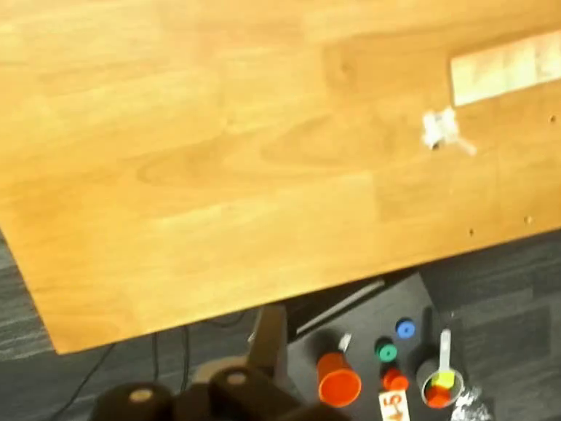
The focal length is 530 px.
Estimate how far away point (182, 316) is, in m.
0.69
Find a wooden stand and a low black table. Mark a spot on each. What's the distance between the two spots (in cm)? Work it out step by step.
Wooden stand: at (538, 63), depth ≈ 64.5 cm
Low black table: at (369, 320), depth ≈ 101.4 cm
Difference across the image ≈ 38.9 cm
Depth difference = 101.4 - 64.5 = 36.9 cm
Distance = √(difference across the image² + depth difference²) = √(38.9² + 36.9²) = 53.6 cm
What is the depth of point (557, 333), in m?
1.70
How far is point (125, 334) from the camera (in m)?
0.68
